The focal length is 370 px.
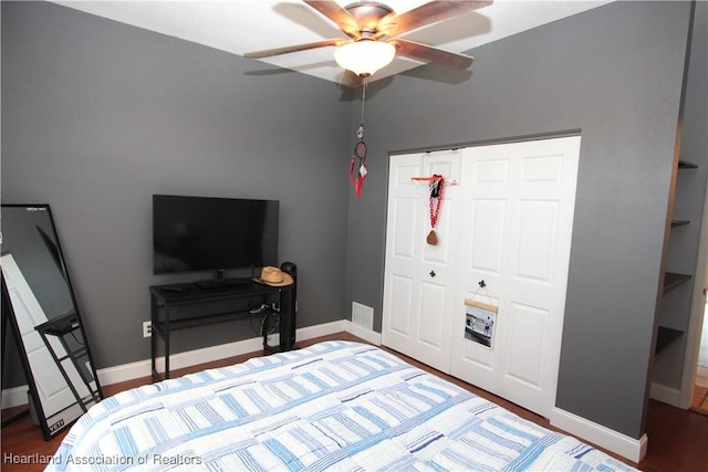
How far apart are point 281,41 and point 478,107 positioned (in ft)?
5.37

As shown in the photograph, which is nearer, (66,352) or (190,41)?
(66,352)

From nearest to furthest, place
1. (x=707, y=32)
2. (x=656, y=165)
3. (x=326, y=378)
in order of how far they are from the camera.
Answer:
(x=326, y=378)
(x=656, y=165)
(x=707, y=32)

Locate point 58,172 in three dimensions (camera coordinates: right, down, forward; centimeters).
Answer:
(-205, -44, 257)

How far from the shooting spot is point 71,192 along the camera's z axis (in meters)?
2.63

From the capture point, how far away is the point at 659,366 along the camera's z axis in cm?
301

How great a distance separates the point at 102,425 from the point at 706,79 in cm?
427

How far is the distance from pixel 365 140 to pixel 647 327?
284cm

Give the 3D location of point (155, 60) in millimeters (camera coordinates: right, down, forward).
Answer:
(-1529, -1354, 2861)

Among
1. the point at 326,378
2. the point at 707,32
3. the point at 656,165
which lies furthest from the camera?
the point at 707,32

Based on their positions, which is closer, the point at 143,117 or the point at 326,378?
the point at 326,378

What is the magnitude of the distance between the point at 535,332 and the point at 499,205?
0.97 metres

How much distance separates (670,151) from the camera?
2.05 meters

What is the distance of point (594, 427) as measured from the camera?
2367 millimetres

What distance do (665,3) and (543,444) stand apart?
7.86 ft

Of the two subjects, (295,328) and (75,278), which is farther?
(295,328)

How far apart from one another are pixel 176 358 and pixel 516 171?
3134 millimetres

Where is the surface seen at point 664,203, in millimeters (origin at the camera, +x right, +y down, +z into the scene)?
(1740, -180, 2084)

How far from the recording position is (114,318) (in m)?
2.88

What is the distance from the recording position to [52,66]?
251cm

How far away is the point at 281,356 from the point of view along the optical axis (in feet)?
6.53

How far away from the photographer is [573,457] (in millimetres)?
1264

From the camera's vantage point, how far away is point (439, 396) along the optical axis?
164 cm
